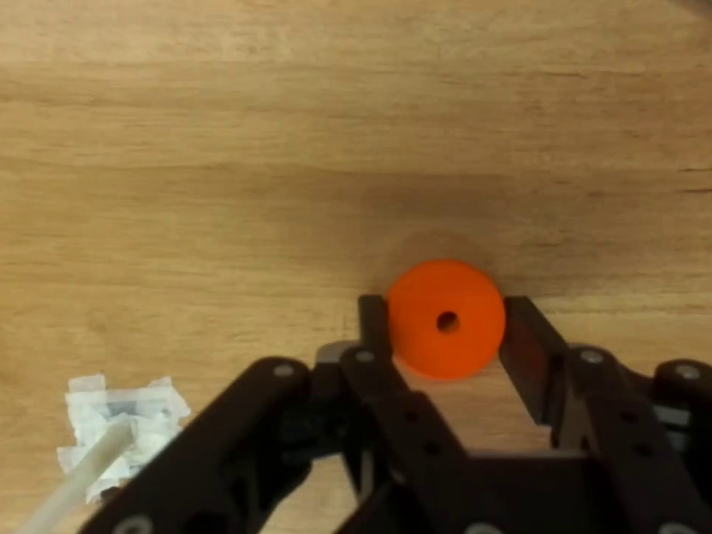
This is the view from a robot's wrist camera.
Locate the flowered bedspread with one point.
I'd need a view that shows the flowered bedspread, and this one doesn't.

What's the z-distance of point 598,356 from the camera in centimeters? Answer in a sentence.
It's roughly 12.7 cm from the lens.

Give a pixel on an orange disc, and its distance along the optical axis in centimeters.
447,343, 16.0 cm

Determine the distance from point 525,25 to point 366,102. (Unit: centimeters) Answer in a sentence.
I'd say 5.1 cm.

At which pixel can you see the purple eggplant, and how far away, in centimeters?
The camera can't see the purple eggplant from here.

